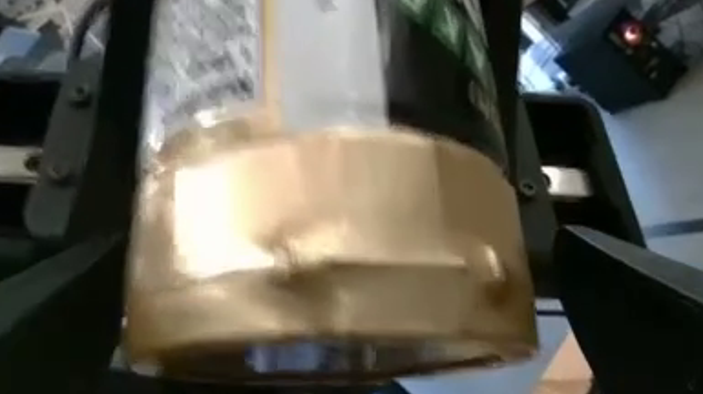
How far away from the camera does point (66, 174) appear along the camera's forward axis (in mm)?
138

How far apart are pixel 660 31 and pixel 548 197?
12.277ft

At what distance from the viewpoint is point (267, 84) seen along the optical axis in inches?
2.94

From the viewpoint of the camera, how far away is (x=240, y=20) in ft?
0.260

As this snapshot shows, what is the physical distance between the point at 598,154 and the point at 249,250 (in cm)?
13.8

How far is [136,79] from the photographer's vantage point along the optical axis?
0.361 feet

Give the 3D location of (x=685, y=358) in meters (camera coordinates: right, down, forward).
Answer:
(0.046, 0.022, 0.087)

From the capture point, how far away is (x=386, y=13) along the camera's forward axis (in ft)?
0.263

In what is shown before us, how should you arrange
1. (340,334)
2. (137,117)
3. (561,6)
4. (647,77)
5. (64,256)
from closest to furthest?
1. (340,334)
2. (64,256)
3. (137,117)
4. (647,77)
5. (561,6)

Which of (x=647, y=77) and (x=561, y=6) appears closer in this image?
(x=647, y=77)

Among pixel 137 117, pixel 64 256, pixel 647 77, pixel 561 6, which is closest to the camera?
pixel 64 256

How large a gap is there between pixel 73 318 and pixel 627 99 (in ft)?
12.343

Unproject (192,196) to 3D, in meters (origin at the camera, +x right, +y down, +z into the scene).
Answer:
(-0.020, 0.000, 0.072)

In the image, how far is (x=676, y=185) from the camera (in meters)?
2.574

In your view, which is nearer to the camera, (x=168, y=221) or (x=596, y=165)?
(x=168, y=221)

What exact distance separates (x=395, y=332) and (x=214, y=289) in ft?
0.068

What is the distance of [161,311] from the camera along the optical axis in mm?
70

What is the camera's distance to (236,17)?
80 mm

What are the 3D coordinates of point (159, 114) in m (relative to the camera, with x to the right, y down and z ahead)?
(-0.027, -0.012, 0.082)

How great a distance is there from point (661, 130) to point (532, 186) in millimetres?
3258

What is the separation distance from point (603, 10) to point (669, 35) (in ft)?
1.208

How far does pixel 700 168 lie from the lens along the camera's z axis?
8.292ft

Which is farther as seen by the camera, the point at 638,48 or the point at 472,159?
the point at 638,48
